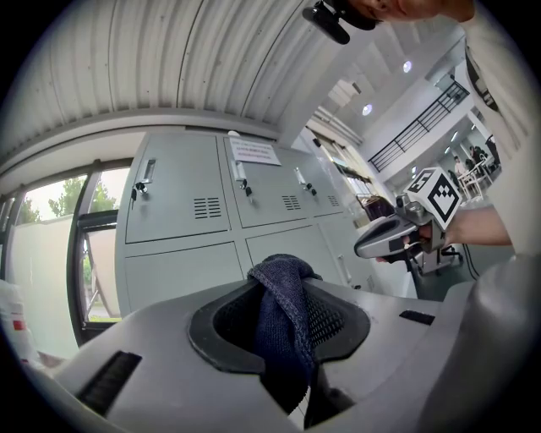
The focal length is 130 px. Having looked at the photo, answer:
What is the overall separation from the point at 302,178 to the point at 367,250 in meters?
0.467

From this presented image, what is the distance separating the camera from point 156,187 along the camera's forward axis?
0.276 metres

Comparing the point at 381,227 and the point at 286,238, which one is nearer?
the point at 381,227

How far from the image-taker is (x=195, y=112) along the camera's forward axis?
1.012 meters

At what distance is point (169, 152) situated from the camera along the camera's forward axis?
0.339 meters

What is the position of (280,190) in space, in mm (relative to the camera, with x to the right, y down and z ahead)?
(27, -96, 481)

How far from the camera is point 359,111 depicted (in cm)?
350.0

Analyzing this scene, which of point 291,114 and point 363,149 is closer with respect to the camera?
point 291,114

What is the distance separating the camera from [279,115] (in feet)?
4.795

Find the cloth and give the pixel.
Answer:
[283, 318]

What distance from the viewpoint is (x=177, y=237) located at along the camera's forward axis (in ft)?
0.843

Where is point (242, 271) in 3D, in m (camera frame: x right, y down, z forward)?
(-0.075, 0.134, 0.289)

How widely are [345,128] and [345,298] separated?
594.8cm

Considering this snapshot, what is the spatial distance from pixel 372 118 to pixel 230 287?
6916mm

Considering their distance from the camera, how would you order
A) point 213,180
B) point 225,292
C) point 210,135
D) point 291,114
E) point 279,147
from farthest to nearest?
point 291,114 > point 279,147 > point 210,135 > point 213,180 > point 225,292

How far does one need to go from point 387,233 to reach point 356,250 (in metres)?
0.059

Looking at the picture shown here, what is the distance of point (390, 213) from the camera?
1824 mm

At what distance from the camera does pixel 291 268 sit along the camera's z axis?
10.0 centimetres
